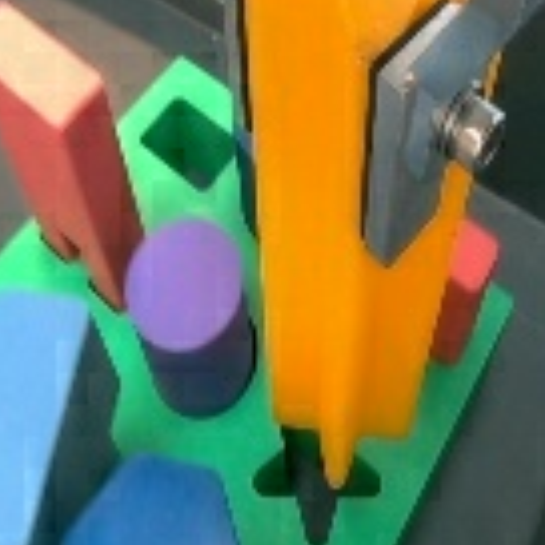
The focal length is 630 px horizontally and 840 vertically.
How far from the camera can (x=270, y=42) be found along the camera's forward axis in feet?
0.433

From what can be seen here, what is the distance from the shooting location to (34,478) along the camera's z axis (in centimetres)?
17.8

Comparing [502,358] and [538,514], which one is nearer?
[538,514]

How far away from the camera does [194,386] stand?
0.269m

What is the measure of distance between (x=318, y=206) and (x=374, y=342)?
0.047 metres

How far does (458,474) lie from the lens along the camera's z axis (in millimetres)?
323

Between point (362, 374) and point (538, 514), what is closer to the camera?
point (362, 374)

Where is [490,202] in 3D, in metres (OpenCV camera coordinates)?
(0.140, -0.034, 0.395)

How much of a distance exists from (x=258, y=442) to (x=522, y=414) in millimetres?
152

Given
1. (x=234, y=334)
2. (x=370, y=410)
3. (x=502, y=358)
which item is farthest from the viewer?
(x=502, y=358)

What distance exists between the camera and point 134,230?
0.976 ft

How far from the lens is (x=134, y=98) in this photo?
0.452 meters

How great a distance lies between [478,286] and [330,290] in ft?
0.355

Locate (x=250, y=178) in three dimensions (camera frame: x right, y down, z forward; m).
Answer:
(-0.010, -0.034, 0.301)

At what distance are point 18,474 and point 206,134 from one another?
0.767 ft

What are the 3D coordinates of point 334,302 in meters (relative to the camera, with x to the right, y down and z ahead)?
(0.017, 0.006, 0.172)

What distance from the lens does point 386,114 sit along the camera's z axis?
0.114 metres

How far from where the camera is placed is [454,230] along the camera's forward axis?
0.164 metres

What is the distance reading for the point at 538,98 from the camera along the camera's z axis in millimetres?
349

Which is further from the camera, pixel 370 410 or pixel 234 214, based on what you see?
pixel 234 214

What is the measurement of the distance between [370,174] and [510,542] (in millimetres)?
234

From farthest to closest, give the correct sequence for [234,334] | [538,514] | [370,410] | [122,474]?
[538,514]
[234,334]
[370,410]
[122,474]

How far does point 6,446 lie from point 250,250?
166 mm
